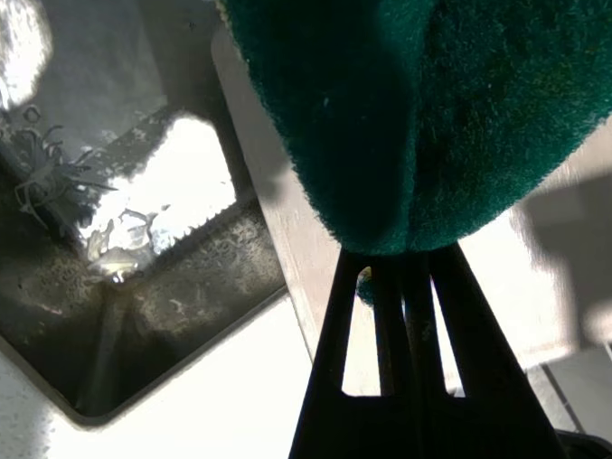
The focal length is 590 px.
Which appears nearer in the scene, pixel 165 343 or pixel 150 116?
pixel 165 343

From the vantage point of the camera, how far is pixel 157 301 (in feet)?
1.77

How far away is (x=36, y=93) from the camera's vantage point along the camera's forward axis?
19.69 inches

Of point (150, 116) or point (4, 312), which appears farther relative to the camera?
point (150, 116)

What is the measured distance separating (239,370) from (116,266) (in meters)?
0.23

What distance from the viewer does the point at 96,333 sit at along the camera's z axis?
17.96 inches

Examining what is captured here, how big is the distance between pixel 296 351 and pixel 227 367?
0.142 ft

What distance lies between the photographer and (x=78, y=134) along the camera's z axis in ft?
1.69

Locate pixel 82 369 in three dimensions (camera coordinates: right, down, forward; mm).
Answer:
(-149, 94, 403)

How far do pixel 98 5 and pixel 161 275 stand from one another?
237 millimetres

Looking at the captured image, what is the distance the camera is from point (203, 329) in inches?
15.08

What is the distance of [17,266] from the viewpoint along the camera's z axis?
0.42 metres

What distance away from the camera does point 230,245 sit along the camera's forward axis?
0.55m

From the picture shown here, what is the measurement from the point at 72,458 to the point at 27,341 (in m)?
0.07

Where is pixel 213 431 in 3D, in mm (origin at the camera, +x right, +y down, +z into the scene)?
(-57, 126, 368)

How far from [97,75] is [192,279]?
0.19 meters

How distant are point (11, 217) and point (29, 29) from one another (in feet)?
0.51

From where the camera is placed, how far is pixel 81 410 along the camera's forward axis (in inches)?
14.28

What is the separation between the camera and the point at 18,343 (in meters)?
0.35

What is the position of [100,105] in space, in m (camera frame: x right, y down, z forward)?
(-0.174, -0.106, 0.517)
